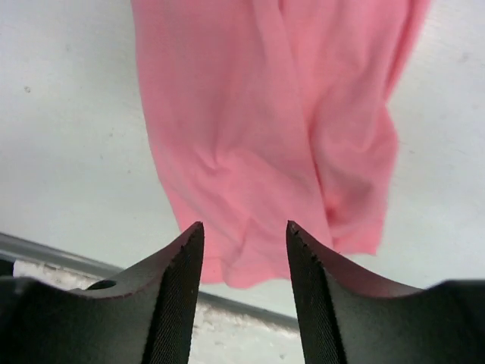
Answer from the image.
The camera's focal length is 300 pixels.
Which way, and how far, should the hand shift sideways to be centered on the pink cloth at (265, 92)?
Right by 1.3 cm

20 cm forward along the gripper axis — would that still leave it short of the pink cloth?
No

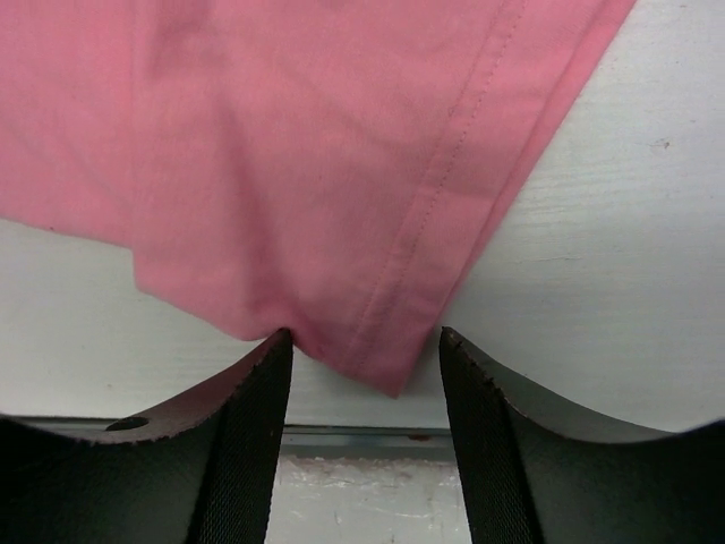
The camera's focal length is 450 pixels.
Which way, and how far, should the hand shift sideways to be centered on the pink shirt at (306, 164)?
Left by 1.9 cm

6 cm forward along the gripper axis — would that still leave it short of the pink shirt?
No

